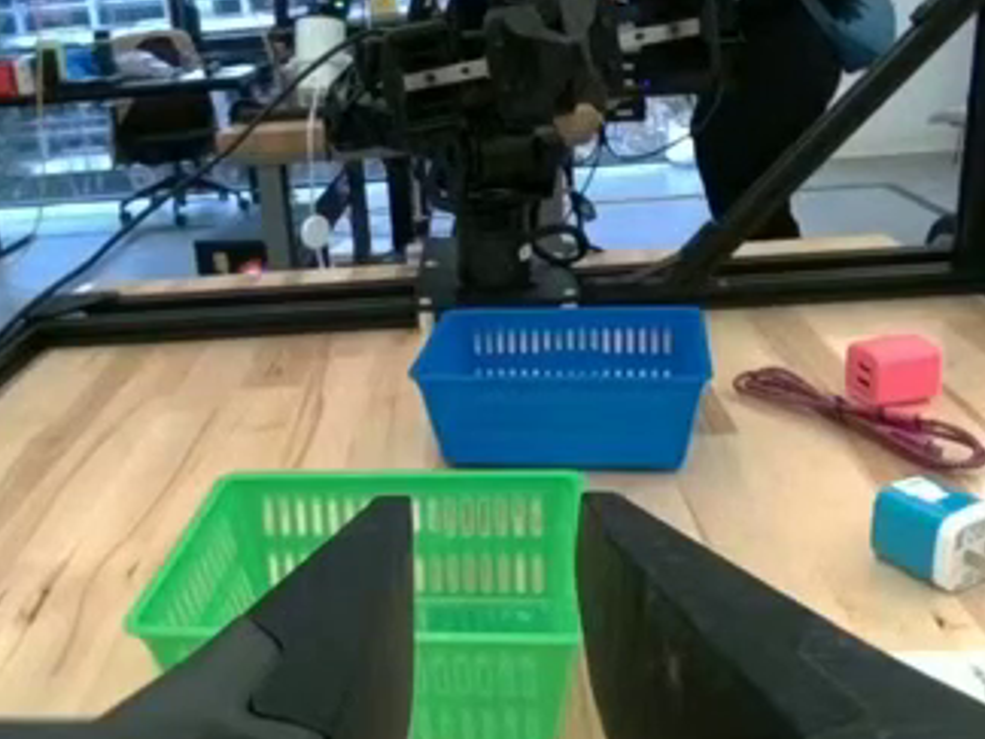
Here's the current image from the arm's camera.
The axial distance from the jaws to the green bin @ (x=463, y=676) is 16 cm.
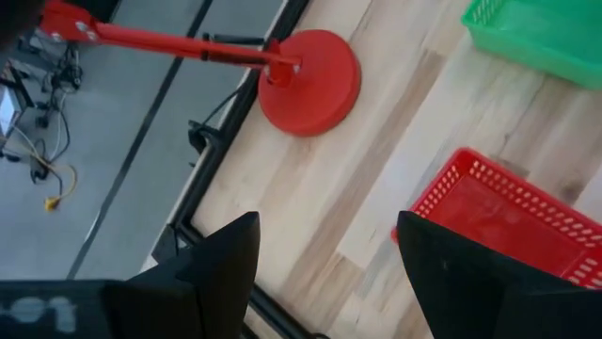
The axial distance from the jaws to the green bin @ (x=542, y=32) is 26 cm.
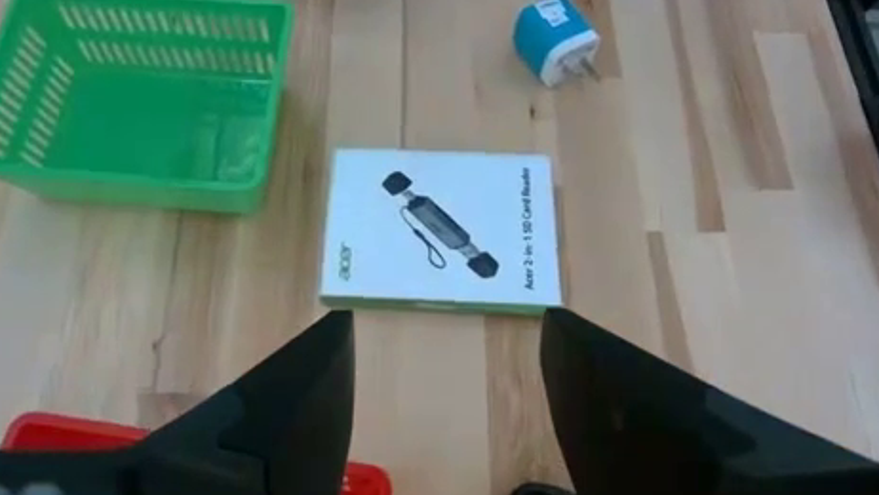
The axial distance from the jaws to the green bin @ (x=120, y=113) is 27 cm.
